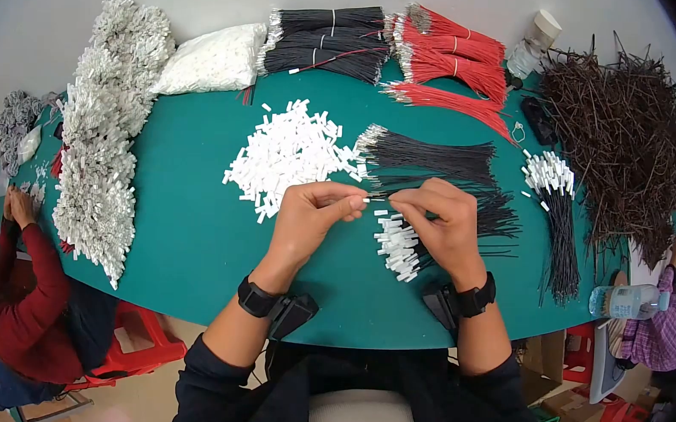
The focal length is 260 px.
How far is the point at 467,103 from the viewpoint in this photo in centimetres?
41.4

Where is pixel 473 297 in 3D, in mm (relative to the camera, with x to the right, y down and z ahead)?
(163, 101, 270)

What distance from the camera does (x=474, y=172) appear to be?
0.386 meters

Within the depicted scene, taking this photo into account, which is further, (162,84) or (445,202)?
(162,84)

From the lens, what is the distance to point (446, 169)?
38.5 centimetres

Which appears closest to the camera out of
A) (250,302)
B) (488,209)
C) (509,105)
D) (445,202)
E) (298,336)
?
(445,202)

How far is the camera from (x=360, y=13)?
411 mm

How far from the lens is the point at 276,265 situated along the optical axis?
27.5 centimetres

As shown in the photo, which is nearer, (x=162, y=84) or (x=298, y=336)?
(x=298, y=336)

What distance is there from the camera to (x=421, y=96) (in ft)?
1.356

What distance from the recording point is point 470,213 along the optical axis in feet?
0.806

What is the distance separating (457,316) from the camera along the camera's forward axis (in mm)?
306

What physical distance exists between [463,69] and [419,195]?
0.309 m

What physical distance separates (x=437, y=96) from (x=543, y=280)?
379mm

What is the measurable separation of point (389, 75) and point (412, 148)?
0.158 meters

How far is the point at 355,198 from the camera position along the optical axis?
0.991 ft

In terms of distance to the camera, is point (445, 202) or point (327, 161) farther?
point (327, 161)

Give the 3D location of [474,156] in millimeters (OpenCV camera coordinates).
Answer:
(227, -90, 388)

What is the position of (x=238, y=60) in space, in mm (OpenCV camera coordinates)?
(-173, -273, 392)

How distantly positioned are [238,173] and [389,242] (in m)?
0.246

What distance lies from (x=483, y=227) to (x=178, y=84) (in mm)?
607

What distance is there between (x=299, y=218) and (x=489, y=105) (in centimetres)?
42.4

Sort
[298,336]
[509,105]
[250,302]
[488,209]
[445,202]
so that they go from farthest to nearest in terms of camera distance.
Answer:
[509,105] → [488,209] → [298,336] → [250,302] → [445,202]
